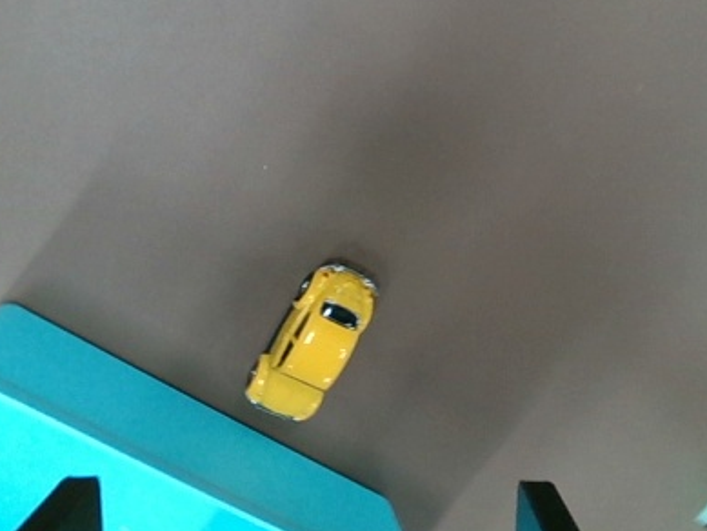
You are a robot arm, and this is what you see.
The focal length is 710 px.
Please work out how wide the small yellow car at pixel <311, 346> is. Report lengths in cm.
4.7cm.
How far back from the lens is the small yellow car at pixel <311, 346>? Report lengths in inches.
16.8in.
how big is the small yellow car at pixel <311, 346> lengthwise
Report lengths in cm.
10.6cm.
